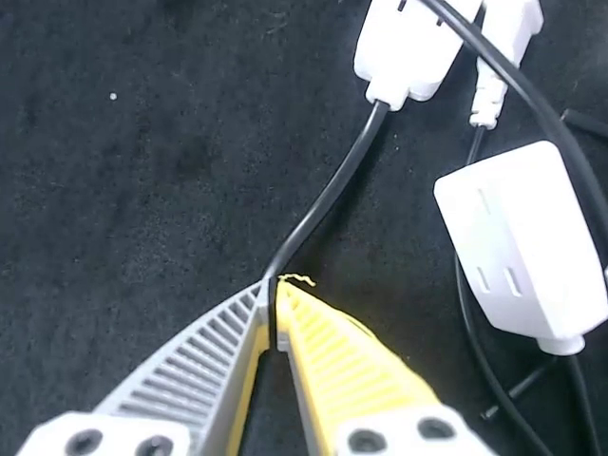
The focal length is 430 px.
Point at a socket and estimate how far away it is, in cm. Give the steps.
Pixel: (523, 242)
Edge pixels: (491, 157), (564, 354)
Apparent size = sqrt((564 - 491)^2 + (354 - 157)^2) = 210 px
Actual size ≈ 5.2 cm
Distance from the camera = focal length * actual size / apparent size = 430 * 5.2 / 210 = 10.6 cm
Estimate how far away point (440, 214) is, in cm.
14.1
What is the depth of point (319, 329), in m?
0.104
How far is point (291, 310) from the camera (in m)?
0.113
